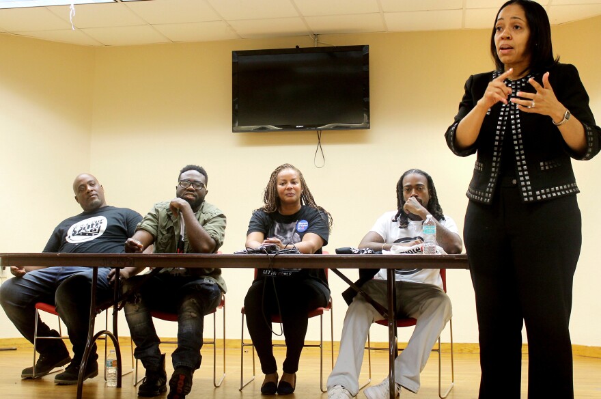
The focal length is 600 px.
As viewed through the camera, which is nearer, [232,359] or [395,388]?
[395,388]

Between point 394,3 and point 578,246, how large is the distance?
3420mm

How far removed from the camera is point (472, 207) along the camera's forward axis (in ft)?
5.19

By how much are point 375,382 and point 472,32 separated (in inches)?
120

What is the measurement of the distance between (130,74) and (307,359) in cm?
302

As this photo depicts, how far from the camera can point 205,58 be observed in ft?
17.6

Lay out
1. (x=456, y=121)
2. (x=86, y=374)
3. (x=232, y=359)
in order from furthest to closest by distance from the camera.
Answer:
(x=232, y=359), (x=86, y=374), (x=456, y=121)

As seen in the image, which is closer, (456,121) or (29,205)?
(456,121)

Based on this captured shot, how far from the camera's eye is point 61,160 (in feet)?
17.3

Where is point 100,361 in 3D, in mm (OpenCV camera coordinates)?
(-1420, 1153, 4242)

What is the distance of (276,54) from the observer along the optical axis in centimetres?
515

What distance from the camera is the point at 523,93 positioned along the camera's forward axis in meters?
1.43

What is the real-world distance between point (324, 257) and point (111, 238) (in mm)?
1782

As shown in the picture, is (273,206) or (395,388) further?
(273,206)

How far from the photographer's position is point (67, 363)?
12.2 ft

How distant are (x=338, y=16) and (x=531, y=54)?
3412mm

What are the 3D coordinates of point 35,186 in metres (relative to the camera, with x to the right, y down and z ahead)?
(-2.27, -0.11, 5.11)

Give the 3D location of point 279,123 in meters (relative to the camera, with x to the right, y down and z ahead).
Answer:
(-0.18, -0.65, 5.11)

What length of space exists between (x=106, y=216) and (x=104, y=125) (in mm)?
1965

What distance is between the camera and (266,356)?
303 cm

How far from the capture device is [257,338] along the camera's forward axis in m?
3.03

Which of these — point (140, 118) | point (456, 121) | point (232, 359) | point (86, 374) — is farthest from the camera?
point (140, 118)

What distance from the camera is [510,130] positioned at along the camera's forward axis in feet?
5.08
